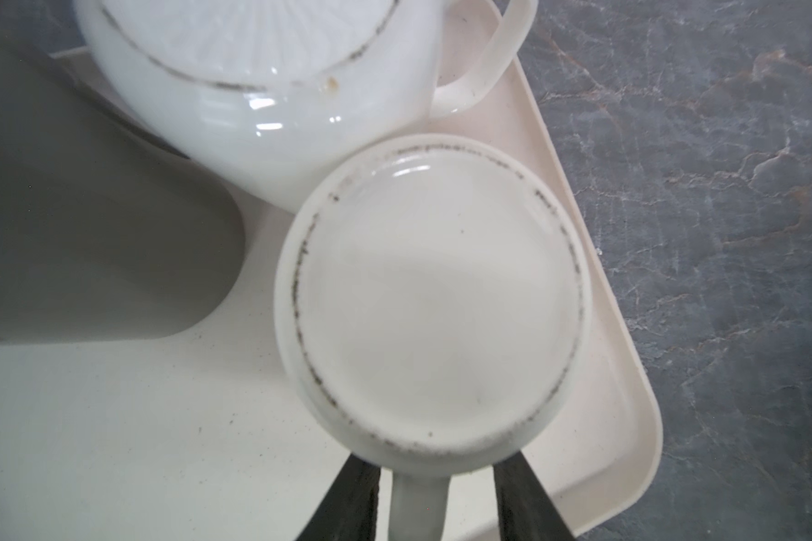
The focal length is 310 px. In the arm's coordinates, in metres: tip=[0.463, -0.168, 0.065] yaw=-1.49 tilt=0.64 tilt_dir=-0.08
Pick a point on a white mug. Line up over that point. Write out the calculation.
White mug: at (274, 95)
Going straight down, the gripper lands at: (435, 448)
Error right in the picture ~ -0.038 m
Error up in the picture ~ 0.077 m
Picture right, in the arm's axes = (cos(yaw), sin(yaw)) = (cos(-1.49), sin(-1.49)) = (0.081, -0.997)
Picture up, in the arm's axes = (-sin(yaw), cos(yaw)) = (0.997, 0.081)
Move = error right * picture right + error up * picture up = -0.038 * (0.081, -0.997) + 0.077 * (0.997, 0.081) = (0.074, 0.044) m
Goal = tip + move = (0.463, -0.168) + (0.074, 0.044) = (0.537, -0.124) m
Length of the move = sqrt(0.074**2 + 0.044**2) = 0.086 m
Lined up before moving (within 0.02 m)? 0.086 >= 0.02, so no
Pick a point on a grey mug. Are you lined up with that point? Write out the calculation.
Grey mug: at (84, 238)
Going straight down, the gripper lands at: (435, 448)
Error right in the picture ~ -0.092 m
Error up in the picture ~ 0.056 m
Picture right, in the arm's axes = (cos(yaw), sin(yaw)) = (cos(-1.49), sin(-1.49)) = (0.081, -0.997)
Picture up, in the arm's axes = (-sin(yaw), cos(yaw)) = (0.997, 0.081)
Move = error right * picture right + error up * picture up = -0.092 * (0.081, -0.997) + 0.056 * (0.997, 0.081) = (0.048, 0.096) m
Goal = tip + move = (0.463, -0.168) + (0.048, 0.096) = (0.511, -0.072) m
Length of the move = sqrt(0.048**2 + 0.096**2) = 0.107 m
Lined up (within 0.02 m)? 0.107 >= 0.02, so no
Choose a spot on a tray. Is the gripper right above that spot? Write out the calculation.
Tray: at (131, 452)
Going straight down, the gripper lands at: (435, 448)
Error right in the picture ~ -0.125 m
Error up in the picture ~ -0.015 m
Picture right, in the arm's axes = (cos(yaw), sin(yaw)) = (cos(-1.49), sin(-1.49)) = (0.081, -0.997)
Picture up, in the arm's axes = (-sin(yaw), cos(yaw)) = (0.997, 0.081)
Move = error right * picture right + error up * picture up = -0.125 * (0.081, -0.997) + (-0.015) * (0.997, 0.081) = (-0.025, 0.123) m
Goal = tip + move = (0.463, -0.168) + (-0.025, 0.123) = (0.438, -0.045) m
Length of the move = sqrt((-0.025)**2 + 0.123**2) = 0.126 m
Lined up (within 0.02 m)? 0.126 >= 0.02, so no
